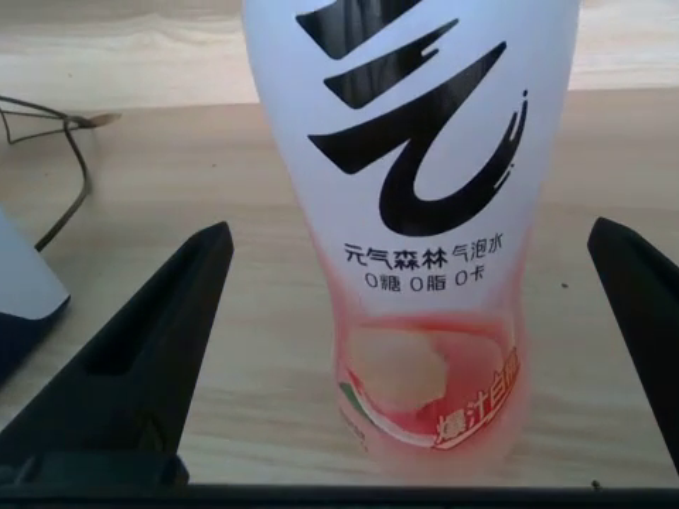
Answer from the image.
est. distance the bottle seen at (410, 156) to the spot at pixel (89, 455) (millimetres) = 65
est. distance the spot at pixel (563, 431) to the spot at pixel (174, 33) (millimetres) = 518
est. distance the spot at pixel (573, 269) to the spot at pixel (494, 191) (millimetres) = 163
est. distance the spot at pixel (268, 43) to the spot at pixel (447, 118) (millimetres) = 33
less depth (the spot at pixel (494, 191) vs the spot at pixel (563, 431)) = spot at pixel (494, 191)
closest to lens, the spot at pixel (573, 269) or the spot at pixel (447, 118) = spot at pixel (447, 118)
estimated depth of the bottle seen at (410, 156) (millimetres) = 80
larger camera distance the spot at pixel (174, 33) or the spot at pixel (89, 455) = spot at pixel (174, 33)
